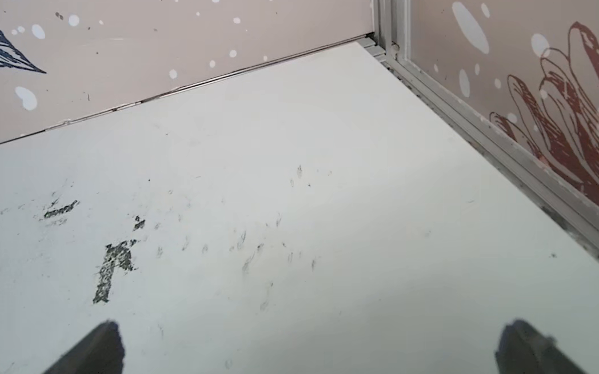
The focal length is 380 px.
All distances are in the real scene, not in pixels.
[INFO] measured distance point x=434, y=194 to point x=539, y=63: 14.4 cm
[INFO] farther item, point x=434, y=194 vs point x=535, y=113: point x=535, y=113
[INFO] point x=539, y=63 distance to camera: 30.1 cm
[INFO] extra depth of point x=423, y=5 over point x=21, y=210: 9.0 cm
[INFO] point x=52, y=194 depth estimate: 35.2 cm
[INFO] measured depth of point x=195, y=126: 39.2 cm
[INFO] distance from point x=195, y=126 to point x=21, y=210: 15.8 cm
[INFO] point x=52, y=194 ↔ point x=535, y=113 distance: 43.1 cm
